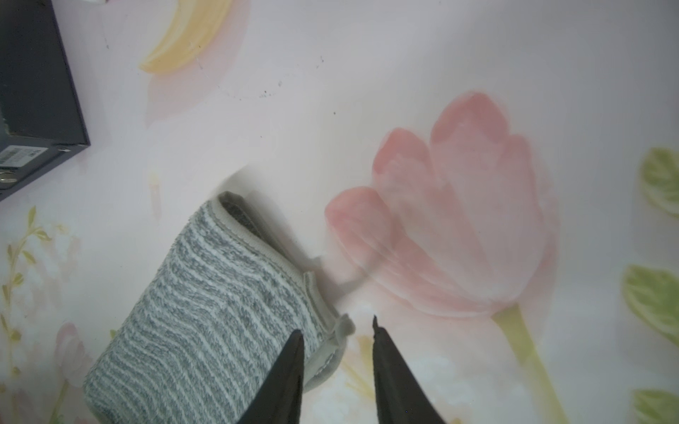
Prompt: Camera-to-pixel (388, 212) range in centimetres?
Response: 13.1 centimetres

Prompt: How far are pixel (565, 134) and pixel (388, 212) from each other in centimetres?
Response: 8.3 centimetres

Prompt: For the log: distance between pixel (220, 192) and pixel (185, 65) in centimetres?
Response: 8.7 centimetres

